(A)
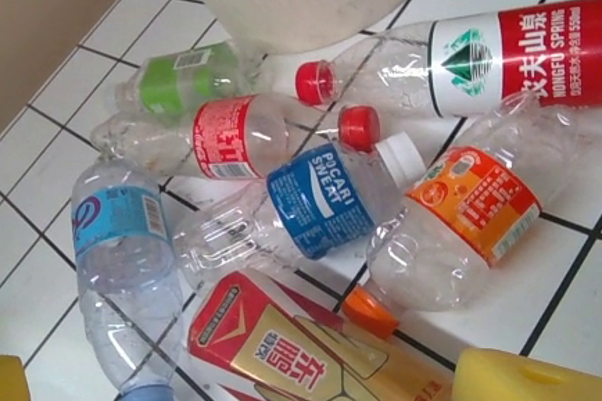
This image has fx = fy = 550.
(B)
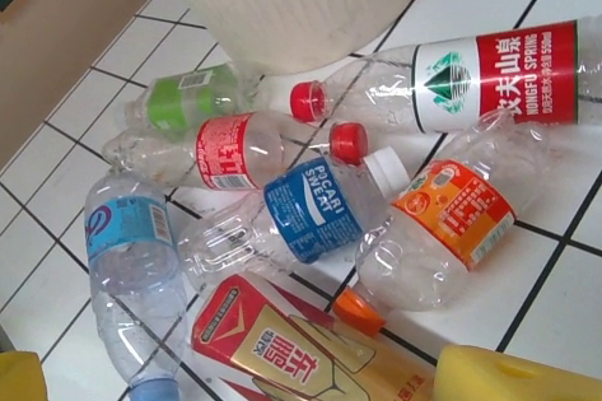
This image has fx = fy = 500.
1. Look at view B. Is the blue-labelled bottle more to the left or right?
Left
